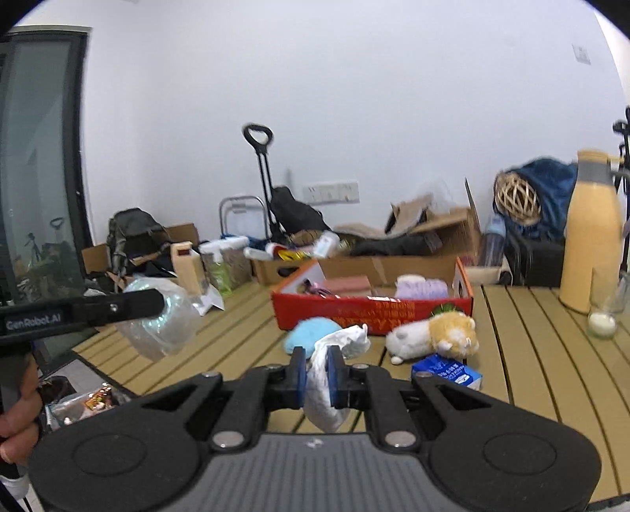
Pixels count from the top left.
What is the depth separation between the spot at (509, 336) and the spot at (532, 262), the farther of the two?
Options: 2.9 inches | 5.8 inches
5.8 inches
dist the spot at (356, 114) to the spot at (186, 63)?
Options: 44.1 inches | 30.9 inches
44.1 inches
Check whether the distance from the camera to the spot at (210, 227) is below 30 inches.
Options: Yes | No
No
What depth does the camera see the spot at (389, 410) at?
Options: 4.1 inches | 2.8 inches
2.8 inches
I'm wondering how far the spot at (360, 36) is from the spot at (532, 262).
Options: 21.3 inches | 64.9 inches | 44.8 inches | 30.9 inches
44.8 inches
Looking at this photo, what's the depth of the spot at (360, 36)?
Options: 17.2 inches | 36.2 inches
36.2 inches
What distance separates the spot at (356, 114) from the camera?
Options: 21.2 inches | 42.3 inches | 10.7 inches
42.3 inches
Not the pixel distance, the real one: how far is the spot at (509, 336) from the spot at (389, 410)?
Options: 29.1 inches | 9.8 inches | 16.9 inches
16.9 inches
